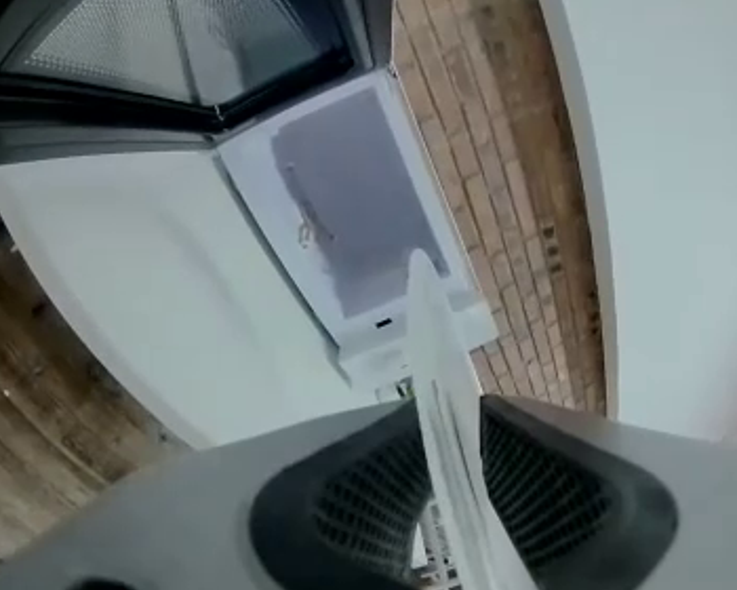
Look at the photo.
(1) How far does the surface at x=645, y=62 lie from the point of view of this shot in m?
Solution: 0.410m
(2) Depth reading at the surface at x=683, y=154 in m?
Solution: 0.515m
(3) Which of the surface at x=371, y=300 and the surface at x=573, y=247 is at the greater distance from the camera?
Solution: The surface at x=573, y=247
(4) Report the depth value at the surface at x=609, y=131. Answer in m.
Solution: 0.512m
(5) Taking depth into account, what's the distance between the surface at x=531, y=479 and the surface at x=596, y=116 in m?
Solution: 0.748m
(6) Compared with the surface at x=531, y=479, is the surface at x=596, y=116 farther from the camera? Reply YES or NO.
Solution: YES
